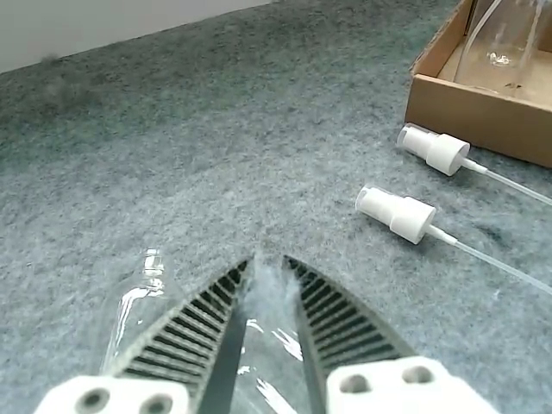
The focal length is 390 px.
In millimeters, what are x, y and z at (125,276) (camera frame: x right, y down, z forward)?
(-89, 43, 232)

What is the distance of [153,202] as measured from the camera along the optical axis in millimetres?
271

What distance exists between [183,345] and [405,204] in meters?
0.164

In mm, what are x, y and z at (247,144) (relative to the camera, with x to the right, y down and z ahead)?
(-22, -47, 306)

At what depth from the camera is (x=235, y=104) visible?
1.123 feet

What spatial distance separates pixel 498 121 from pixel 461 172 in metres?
0.039

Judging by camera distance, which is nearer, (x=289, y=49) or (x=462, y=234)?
(x=462, y=234)

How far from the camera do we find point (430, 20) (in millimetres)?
418

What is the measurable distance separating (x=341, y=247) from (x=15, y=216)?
0.734 feet

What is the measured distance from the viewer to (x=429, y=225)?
0.737ft

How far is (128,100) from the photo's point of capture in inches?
14.11

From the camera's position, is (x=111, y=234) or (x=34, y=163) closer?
(x=111, y=234)

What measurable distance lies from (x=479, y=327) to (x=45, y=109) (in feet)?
1.254

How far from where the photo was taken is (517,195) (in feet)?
0.827

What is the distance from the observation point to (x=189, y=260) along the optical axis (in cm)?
23.6

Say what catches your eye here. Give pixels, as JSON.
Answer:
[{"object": "clear bottle", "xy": [273, 333]}]

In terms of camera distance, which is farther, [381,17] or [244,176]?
[381,17]

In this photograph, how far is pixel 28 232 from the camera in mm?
261
